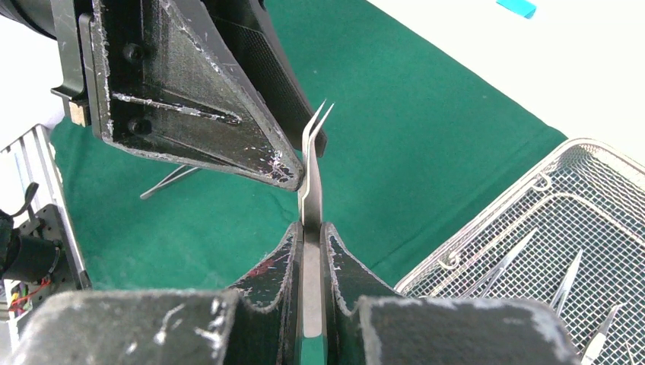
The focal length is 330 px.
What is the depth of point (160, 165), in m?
0.512
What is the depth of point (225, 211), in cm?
45.0
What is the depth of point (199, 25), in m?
0.116
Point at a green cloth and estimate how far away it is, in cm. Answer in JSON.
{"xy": [435, 141], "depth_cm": 40.8}
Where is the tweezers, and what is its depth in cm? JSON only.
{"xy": [560, 296], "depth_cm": 30.6}
